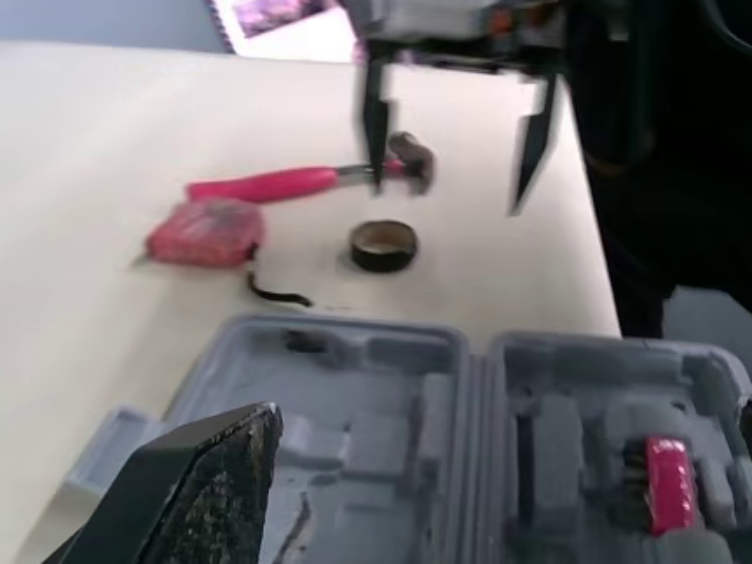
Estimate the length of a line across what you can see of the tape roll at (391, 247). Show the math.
True size ≈ 3.9 cm
Opposite edges: (351, 247), (417, 247)
Size in the image = 417 - 351 = 66 px
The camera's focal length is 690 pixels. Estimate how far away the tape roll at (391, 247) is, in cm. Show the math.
Depth = focal length * true size / size in the image = 690 * 3.9 / 66 = 40.8 cm
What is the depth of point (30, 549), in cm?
23.8
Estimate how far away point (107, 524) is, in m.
0.064
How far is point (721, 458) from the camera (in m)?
0.274
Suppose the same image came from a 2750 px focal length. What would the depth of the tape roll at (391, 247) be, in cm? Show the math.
Depth = focal length * true size / size in the image = 2750 * 3.9 / 66 = 162.5 cm
